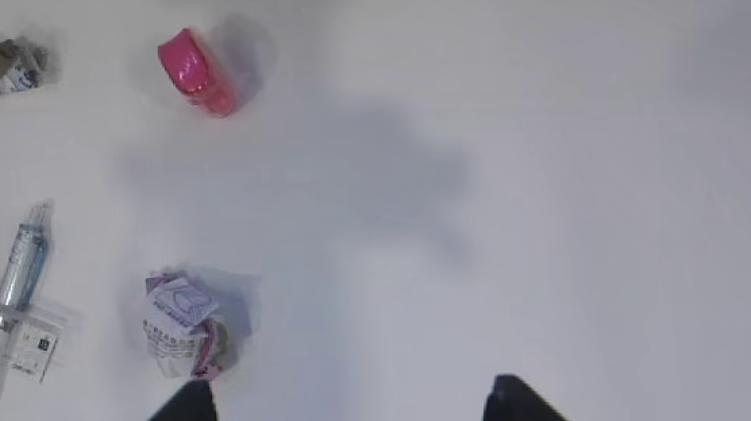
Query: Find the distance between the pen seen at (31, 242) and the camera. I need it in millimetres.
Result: 334 mm.
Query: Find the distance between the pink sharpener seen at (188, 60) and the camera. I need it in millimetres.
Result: 299 mm.
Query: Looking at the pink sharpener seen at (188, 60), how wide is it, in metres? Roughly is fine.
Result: 0.02 m.
